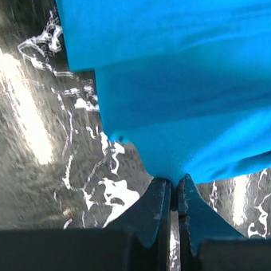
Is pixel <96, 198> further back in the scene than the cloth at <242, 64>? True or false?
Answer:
True.
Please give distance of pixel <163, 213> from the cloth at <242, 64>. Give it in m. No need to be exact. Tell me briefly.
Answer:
The real-world distance between pixel <163, 213> and the cloth at <242, 64> is approximately 0.14 meters.
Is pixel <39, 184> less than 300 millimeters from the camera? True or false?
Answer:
True.
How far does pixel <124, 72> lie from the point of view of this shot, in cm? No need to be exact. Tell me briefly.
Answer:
Seen from the camera, pixel <124, 72> lies at a depth of 19 centimeters.
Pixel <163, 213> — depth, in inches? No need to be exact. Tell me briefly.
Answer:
The range from the camera to pixel <163, 213> is 4 inches.
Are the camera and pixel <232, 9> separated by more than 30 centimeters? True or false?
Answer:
False.
